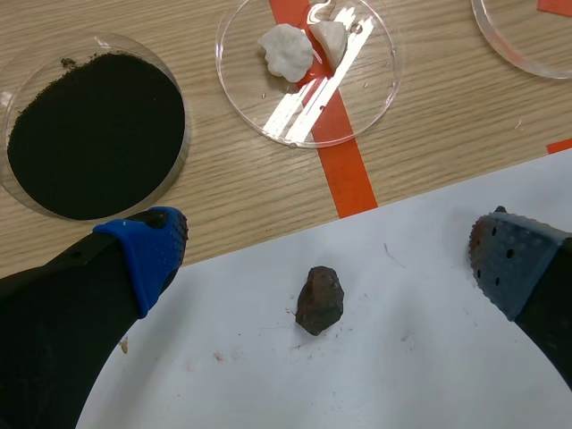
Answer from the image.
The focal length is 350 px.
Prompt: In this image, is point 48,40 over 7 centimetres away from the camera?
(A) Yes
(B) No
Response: A

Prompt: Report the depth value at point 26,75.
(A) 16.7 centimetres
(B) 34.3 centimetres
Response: A

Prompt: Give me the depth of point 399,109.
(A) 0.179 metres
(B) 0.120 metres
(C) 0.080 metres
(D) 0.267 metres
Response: A

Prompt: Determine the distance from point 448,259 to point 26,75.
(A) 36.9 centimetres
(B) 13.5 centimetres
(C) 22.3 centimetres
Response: C

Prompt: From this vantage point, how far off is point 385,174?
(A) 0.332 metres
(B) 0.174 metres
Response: B

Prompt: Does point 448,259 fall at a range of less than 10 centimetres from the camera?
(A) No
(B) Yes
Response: A

